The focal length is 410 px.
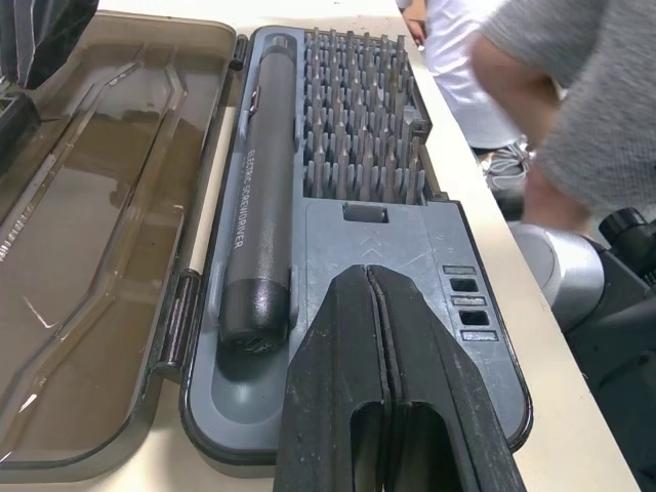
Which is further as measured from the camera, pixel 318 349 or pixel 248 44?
pixel 248 44

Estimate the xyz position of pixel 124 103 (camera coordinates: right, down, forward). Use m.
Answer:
(-0.091, -0.065, 0.180)

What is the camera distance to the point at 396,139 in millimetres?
167

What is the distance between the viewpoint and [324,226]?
125mm

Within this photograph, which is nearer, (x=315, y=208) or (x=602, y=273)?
(x=315, y=208)

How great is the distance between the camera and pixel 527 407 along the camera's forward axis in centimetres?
9.7

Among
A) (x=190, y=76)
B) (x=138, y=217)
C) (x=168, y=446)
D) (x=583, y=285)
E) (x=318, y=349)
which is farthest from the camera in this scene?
(x=583, y=285)

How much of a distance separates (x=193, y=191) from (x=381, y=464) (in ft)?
0.39

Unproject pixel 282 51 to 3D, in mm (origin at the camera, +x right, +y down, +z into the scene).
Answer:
(-23, -97, 199)

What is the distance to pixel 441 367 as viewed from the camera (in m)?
0.06

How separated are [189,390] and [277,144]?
89 millimetres

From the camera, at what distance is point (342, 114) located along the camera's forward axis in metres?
0.17

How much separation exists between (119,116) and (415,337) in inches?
6.53

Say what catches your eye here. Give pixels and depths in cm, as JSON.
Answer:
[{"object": "dark pen-shaped driver", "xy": [256, 204], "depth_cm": 12.3}]

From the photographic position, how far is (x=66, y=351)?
10.7cm

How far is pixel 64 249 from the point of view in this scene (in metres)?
0.13

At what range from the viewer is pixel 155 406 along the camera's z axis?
10.2 cm

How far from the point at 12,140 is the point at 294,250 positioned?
0.12 metres
